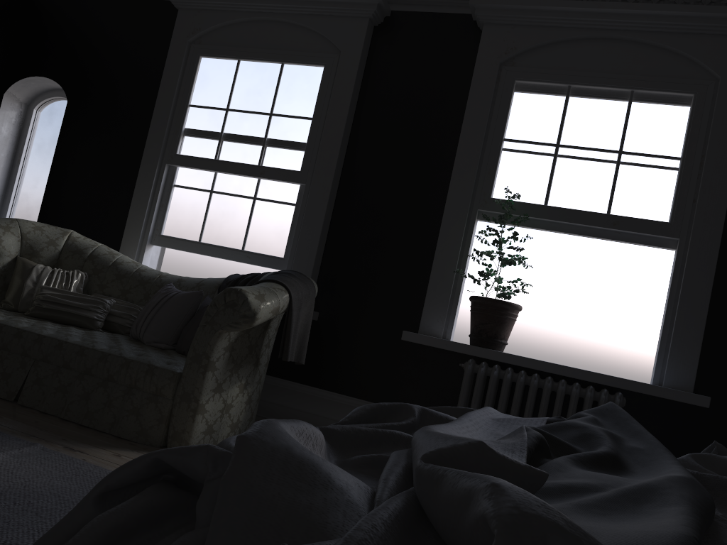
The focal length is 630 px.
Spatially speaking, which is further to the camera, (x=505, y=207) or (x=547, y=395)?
(x=505, y=207)

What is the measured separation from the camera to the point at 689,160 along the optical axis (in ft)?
13.9

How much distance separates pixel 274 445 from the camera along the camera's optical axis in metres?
0.74

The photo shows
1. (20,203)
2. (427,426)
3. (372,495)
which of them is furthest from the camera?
(20,203)

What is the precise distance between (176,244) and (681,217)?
3.95 metres

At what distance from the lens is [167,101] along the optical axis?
557 cm

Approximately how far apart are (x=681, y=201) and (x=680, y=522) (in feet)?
13.0

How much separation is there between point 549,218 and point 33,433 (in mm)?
3482

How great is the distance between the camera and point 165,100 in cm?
558

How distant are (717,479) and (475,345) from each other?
2939mm

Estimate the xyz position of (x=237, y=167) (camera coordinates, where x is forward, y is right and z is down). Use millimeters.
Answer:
(5304, -1062, -994)

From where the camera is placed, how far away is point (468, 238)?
4.63m

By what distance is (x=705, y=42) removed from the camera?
428 centimetres

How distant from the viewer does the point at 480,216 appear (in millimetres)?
4677

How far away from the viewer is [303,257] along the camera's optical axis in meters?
4.98

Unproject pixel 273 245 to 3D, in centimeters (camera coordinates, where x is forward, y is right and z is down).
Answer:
(520, -74, -32)

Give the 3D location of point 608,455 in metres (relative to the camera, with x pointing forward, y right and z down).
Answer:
(1.30, 0.51, 0.35)

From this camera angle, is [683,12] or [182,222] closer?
[683,12]

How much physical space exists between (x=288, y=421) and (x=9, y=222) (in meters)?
4.71

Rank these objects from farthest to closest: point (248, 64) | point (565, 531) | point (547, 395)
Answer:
point (248, 64), point (547, 395), point (565, 531)

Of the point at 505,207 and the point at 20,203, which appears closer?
the point at 505,207

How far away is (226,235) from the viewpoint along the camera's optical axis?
5.35 m

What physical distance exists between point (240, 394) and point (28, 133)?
4581 millimetres
